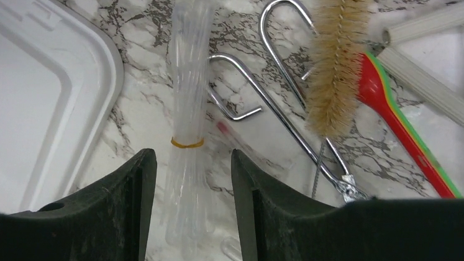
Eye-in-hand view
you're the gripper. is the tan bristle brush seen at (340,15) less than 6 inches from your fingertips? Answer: Yes
